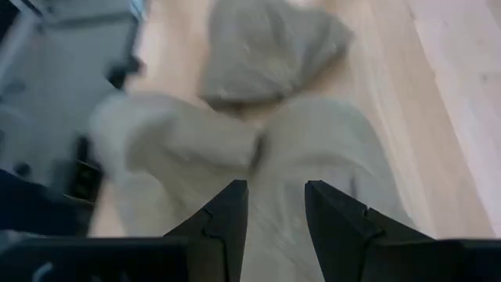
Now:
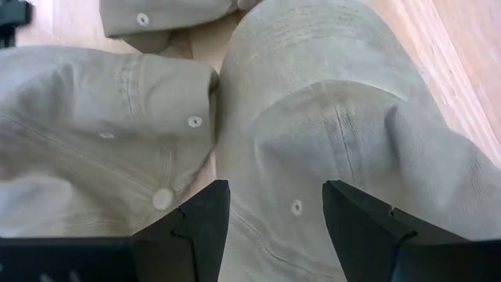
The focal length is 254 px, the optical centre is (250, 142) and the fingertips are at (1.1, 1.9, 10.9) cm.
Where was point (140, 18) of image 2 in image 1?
[221, 92]
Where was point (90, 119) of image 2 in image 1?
[181, 146]
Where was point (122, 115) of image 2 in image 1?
[201, 147]
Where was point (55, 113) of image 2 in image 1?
[161, 139]
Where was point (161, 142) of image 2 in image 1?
[217, 168]
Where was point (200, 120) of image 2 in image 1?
[245, 159]
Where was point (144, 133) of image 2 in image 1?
[210, 160]
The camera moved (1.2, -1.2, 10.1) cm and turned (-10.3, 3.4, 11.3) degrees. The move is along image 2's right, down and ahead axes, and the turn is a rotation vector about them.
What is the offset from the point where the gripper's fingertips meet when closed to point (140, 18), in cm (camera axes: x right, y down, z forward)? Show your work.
In image 1: (221, 92)
Lens distortion: small
With the camera's turn undone = (221, 92) rotated by (10.3, -3.4, -11.3) degrees = (189, 51)
Shift in x = 189 - 140 = 49 px
Pixels from centre = 189 - 250 = -61 px
Depth = (focal length * move right - pixels from centre * move ahead) / shift = (254 * 1.2 - (-61) * 10.1) / 49 = (304.8 - (-616.1)) / 49 = 920.9 / 49 = 18.8 cm
Right of the camera = (x - centre x) * depth / focal length = (140 - 250) * 18.8 / 254 = -8.1 cm
Down from the camera = (y - centre y) * depth / focal length = (18 - 142) * 18.8 / 254 = -9.2 cm
From the fingertips = (right, down, depth) - fingertips = (-8.1, -9.2, 18.8) - (1.1, 1.9, 10.9) = (-9.2, -11.1, 7.9) cm
Between the fingers? no
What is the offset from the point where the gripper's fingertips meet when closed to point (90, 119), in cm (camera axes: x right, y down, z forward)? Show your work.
In image 1: (181, 146)
Lens distortion: small
With the camera's turn undone = (181, 146) rotated by (10.3, -3.4, -11.3) degrees = (162, 115)
Shift in x = 162 - 90 = 72 px
Pixels from centre = 162 - 250 = -88 px
Depth = (focal length * move right - pixels from centre * move ahead) / shift = (254 * 1.2 - (-88) * 10.1) / 72 = (304.8 - (-888.8)) / 72 = 1193.6 / 72 = 16.6 cm
Right of the camera = (x - centre x) * depth / focal length = (90 - 250) * 16.6 / 254 = -10.5 cm
Down from the camera = (y - centre y) * depth / focal length = (119 - 142) * 16.6 / 254 = -1.5 cm
From the fingertips = (right, down, depth) - fingertips = (-10.5, -1.5, 16.6) - (1.1, 1.9, 10.9) = (-11.6, -3.4, 5.7) cm
Between the fingers? no
